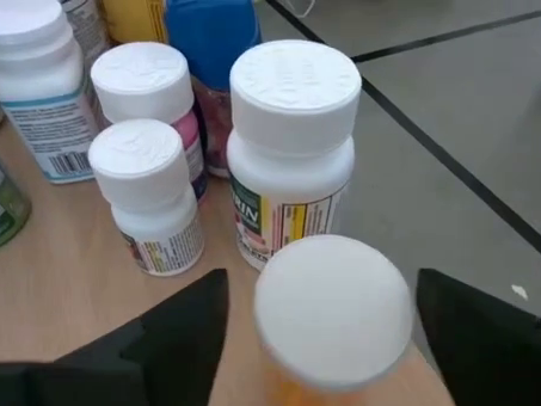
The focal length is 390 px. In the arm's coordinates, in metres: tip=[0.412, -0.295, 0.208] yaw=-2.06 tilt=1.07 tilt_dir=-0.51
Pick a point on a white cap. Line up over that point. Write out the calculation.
White cap: pixel (334, 309)
Going straight down, the gripper lands at: (321, 285)
Gap right in the picture ~ 0.003 m
Gap up in the picture ~ -0.008 m
Picture right, in the arm's axes = (cos(yaw), sin(yaw)) = (cos(-2.06), sin(-2.06)) = (-0.470, -0.883)
Picture up, in the arm's axes = (-sin(yaw), cos(yaw)) = (0.883, -0.470)
Move = gap right * picture right + gap up * picture up = 0.003 * (-0.470, -0.883) + (-0.008) * (0.883, -0.470) = (-0.008, 0.001) m
New position = tip + move = (0.412, -0.295) + (-0.008, 0.001) = (0.404, -0.294) m
Distance to move = sqrt((-0.008)**2 + 0.001**2) = 0.008 m
Lined up before the move (within 0.02 m)? 0.008 < 0.02, so yes
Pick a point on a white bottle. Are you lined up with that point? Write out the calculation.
White bottle: pixel (18, 29)
Going straight down, the gripper lands at: (321, 285)
Gap right in the picture ~ -0.122 m
Gap up in the picture ~ 0.105 m
Picture right, in the arm's axes = (cos(yaw), sin(yaw)) = (cos(-2.06), sin(-2.06)) = (-0.470, -0.883)
Picture up, in the arm's axes = (-sin(yaw), cos(yaw)) = (0.883, -0.470)
Move = gap right * picture right + gap up * picture up = -0.122 * (-0.470, -0.883) + 0.105 * (0.883, -0.470) = (0.150, 0.058) m
New position = tip + move = (0.412, -0.295) + (0.150, 0.058) = (0.562, -0.237) m
Distance to move = sqrt(0.150**2 + 0.058**2) = 0.161 m
Lined up (within 0.02 m)? 0.161 >= 0.02, so no
